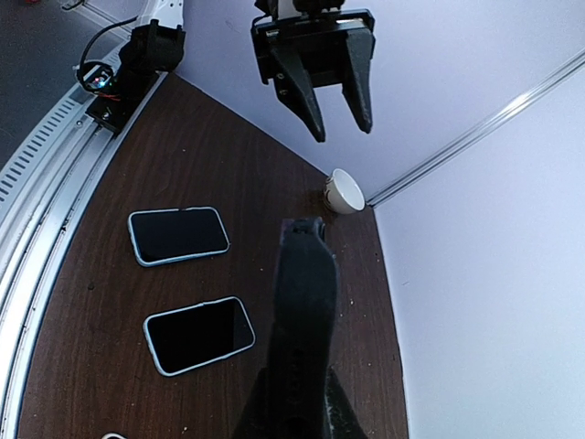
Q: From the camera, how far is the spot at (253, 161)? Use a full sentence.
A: The distance from the camera to the spot at (253, 161) is 63.9 centimetres.
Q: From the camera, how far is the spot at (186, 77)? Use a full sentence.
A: The distance from the camera to the spot at (186, 77) is 64.4 centimetres.
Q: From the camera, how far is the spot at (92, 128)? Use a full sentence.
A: The distance from the camera to the spot at (92, 128) is 38.8 centimetres.
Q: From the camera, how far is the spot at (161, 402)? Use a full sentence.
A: The distance from the camera to the spot at (161, 402) is 28.6 centimetres.
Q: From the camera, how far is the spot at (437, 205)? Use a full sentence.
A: The distance from the camera to the spot at (437, 205) is 82.1 centimetres.
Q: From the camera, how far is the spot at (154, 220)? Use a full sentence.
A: The distance from the camera to the spot at (154, 220) is 39.5 centimetres.
